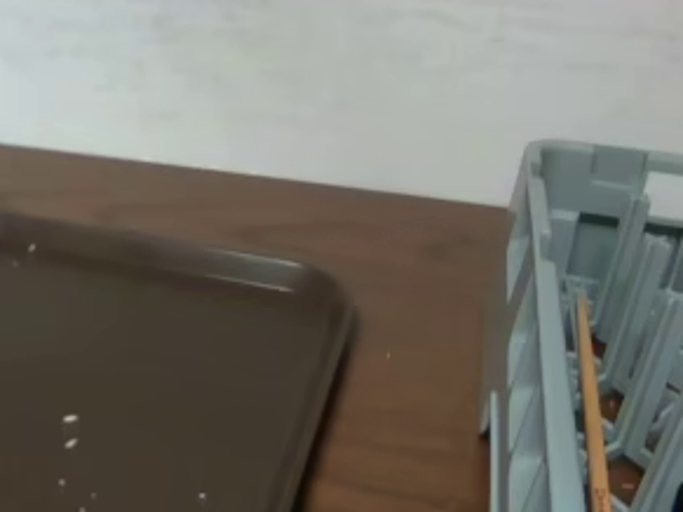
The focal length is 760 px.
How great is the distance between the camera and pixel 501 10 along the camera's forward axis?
0.560 meters

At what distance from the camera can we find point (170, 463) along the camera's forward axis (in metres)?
0.337

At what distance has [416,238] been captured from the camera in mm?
561

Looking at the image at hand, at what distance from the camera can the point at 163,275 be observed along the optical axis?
0.478 metres

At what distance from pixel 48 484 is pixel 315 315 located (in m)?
0.189

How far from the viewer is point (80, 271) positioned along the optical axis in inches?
18.53

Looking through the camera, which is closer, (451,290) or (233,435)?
(233,435)

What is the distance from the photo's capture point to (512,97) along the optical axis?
1.920 feet

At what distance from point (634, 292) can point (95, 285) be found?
314mm

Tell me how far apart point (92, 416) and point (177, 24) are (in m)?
0.350

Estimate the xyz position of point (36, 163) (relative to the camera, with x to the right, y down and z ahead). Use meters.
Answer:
(-0.258, -0.078, 0.624)

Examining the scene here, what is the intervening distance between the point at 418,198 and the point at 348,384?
0.842ft

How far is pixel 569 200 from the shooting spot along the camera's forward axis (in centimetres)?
47.7

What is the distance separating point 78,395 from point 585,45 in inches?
16.63

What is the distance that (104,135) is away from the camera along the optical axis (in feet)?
2.107

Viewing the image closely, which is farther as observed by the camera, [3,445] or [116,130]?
[116,130]

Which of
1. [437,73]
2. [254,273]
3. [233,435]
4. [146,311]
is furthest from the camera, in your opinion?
[437,73]

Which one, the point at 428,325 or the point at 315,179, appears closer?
the point at 428,325

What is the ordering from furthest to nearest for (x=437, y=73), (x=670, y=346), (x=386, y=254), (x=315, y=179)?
1. (x=315, y=179)
2. (x=437, y=73)
3. (x=386, y=254)
4. (x=670, y=346)

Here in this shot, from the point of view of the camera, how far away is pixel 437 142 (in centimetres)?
60.7

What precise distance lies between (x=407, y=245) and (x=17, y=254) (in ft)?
0.877

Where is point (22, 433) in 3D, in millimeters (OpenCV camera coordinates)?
(-149, 83, 342)

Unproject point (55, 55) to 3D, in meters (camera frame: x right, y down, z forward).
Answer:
(-0.238, -0.167, 0.616)
